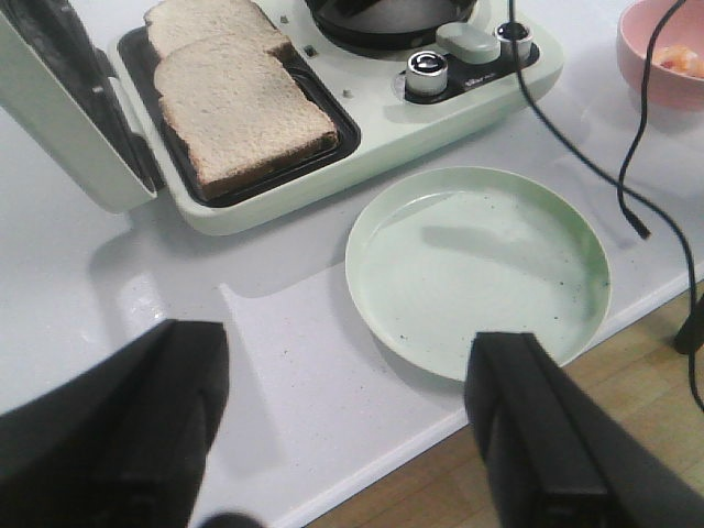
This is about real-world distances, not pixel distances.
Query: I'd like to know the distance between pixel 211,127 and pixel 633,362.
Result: ~45 in
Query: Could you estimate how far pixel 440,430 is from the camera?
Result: ~13 in
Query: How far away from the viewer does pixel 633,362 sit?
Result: ~47 in
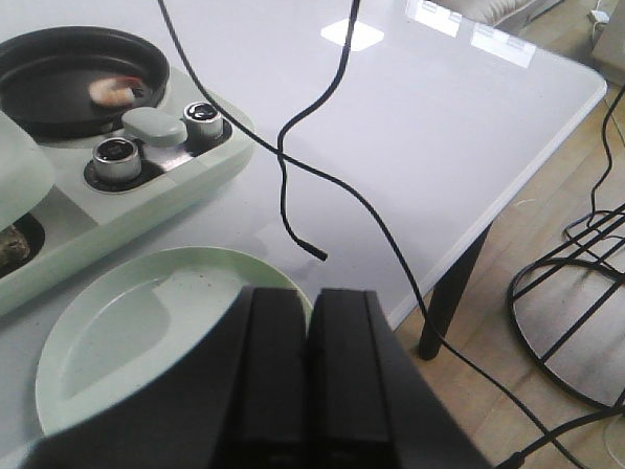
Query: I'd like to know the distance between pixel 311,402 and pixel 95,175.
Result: ~14 in
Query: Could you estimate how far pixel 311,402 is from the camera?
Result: ~3 in
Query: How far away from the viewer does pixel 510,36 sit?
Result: ~31 in
